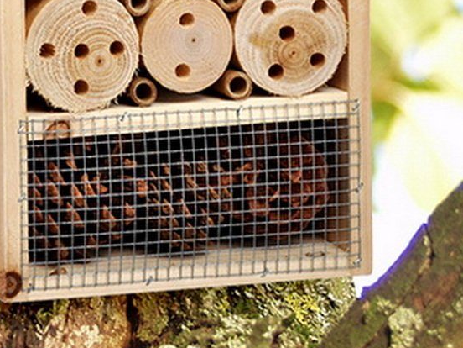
how wide is the pine cone seen at (77,197), more than 61 mm? Yes or no?
no
Estimate the real-world distance between the pine cone seen at (77,197) and the wooden birdhouse-shaped box seen at (158,9). A rough figure will do.
about 89 mm
